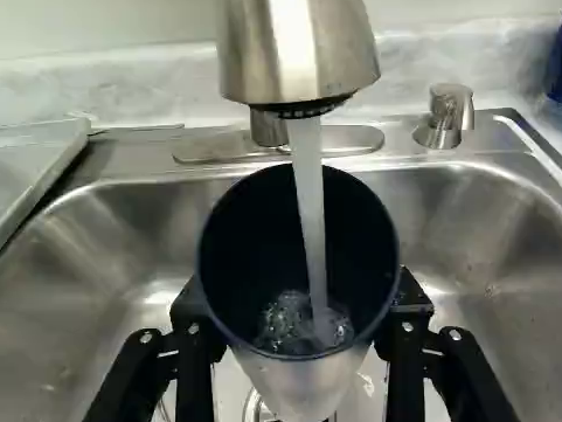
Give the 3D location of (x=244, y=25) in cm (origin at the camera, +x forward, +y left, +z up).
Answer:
(8.2, 1.1, 5.5)

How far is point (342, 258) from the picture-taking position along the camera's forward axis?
15.7 cm

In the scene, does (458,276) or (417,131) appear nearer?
(417,131)

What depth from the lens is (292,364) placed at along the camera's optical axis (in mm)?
90

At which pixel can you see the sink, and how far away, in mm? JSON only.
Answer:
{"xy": [497, 232], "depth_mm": 300}

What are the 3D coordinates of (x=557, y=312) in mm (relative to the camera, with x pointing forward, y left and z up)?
(236, -251, -93)

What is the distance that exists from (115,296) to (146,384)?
0.349 m

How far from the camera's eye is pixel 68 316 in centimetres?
34.7

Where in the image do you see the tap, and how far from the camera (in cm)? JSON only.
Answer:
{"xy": [295, 21], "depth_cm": 7.7}

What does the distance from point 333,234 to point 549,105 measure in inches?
14.31

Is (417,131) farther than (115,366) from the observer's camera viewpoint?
Yes

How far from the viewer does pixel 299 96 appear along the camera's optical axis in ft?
0.253

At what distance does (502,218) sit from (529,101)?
0.190 metres

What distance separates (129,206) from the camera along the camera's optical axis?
0.364 m

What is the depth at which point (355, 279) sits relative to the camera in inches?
6.11

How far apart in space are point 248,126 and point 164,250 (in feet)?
0.718

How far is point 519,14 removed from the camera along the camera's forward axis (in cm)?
31.6

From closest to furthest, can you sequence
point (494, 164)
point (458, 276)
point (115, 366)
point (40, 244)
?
point (115, 366) < point (494, 164) < point (40, 244) < point (458, 276)

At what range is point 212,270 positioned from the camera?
126 millimetres
